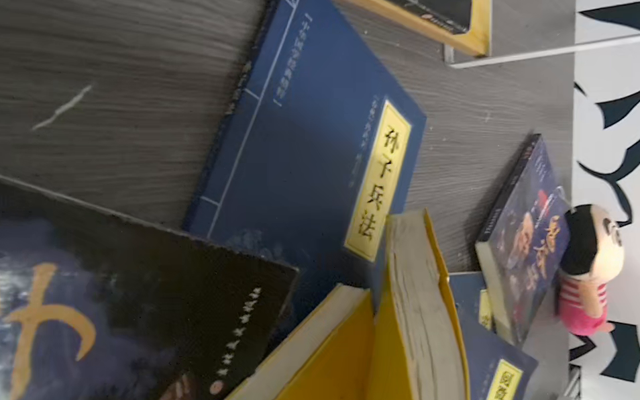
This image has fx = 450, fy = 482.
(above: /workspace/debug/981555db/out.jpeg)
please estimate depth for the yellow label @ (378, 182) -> about 28.0 centimetres
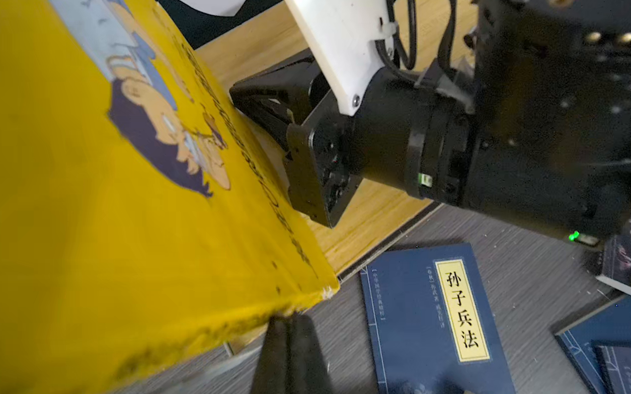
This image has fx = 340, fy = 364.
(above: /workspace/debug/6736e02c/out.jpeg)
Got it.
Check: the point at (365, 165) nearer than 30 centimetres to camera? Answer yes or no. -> yes
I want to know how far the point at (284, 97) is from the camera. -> about 18.7 centimetres
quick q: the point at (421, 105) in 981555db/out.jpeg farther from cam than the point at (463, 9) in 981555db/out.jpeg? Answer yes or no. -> yes
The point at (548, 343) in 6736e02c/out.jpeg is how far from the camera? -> about 40.0 centimetres
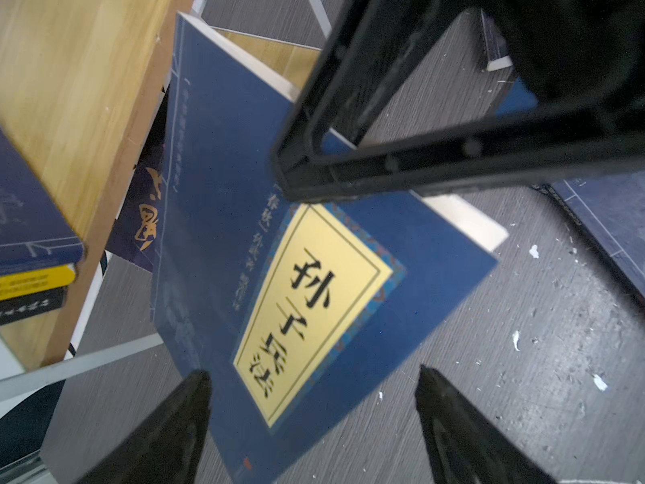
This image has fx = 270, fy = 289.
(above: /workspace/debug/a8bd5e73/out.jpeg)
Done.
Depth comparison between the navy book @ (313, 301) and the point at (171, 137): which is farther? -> the point at (171, 137)
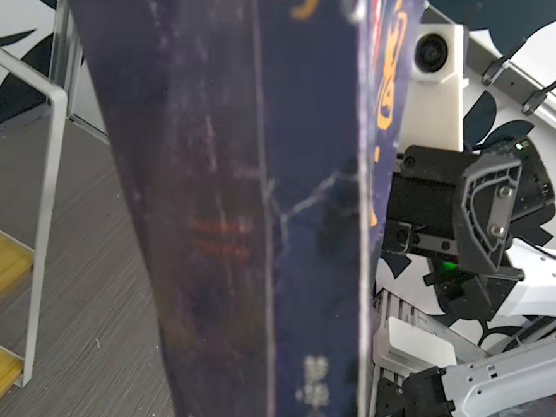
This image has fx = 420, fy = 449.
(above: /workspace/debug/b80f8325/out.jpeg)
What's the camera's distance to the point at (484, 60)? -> about 61.2 centimetres
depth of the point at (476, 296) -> about 36.3 centimetres
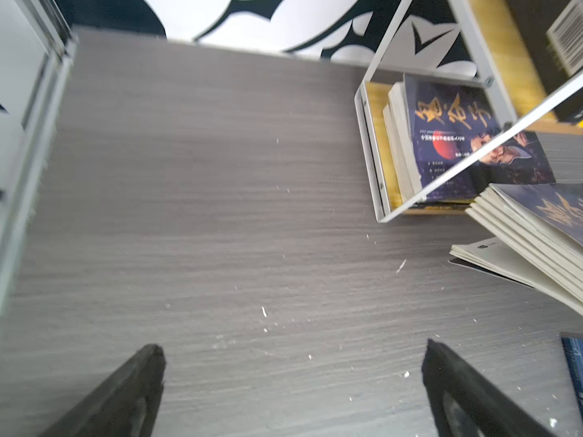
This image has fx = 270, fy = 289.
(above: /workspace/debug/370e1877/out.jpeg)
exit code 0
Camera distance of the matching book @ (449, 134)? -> about 33.3 centimetres
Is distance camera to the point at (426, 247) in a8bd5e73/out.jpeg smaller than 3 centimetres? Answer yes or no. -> no
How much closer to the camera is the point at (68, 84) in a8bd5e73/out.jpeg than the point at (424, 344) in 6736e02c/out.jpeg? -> 23.2 centimetres
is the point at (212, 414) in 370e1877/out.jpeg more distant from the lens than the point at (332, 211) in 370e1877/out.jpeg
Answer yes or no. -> no
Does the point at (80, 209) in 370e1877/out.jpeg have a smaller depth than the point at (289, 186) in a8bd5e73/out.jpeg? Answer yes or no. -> no
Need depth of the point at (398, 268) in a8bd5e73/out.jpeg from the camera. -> about 7.2 centimetres
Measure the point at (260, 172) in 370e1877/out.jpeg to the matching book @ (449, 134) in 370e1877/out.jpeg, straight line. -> about 24.1 centimetres
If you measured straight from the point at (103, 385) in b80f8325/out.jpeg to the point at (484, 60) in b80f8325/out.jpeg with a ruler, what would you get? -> about 65.4 centimetres
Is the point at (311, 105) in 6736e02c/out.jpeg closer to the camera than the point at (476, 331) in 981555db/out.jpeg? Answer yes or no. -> yes
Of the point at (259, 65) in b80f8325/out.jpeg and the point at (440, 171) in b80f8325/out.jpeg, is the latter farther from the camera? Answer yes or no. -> yes
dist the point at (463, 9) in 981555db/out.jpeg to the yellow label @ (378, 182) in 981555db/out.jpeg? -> about 11.4 centimetres
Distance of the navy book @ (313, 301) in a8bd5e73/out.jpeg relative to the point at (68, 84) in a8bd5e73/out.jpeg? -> about 19.6 centimetres
